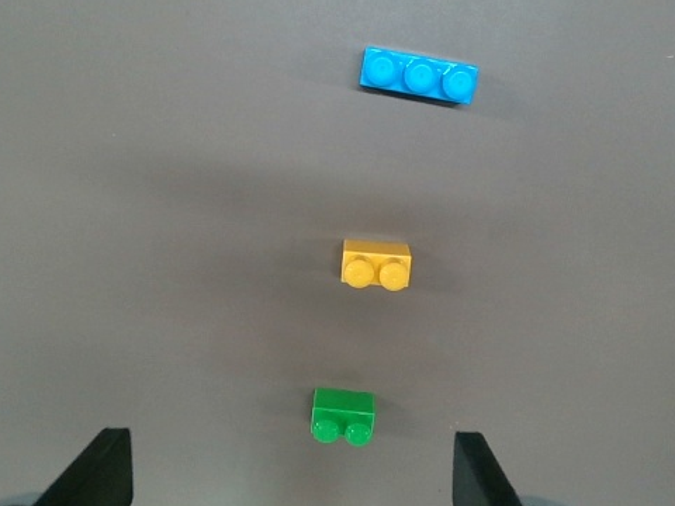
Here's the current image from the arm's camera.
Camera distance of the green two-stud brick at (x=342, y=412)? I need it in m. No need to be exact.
0.55 metres

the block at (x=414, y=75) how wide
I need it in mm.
30 millimetres

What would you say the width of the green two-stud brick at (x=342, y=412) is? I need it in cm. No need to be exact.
6 centimetres

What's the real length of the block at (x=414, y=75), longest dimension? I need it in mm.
93 millimetres

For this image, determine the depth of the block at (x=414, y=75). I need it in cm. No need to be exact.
44 centimetres

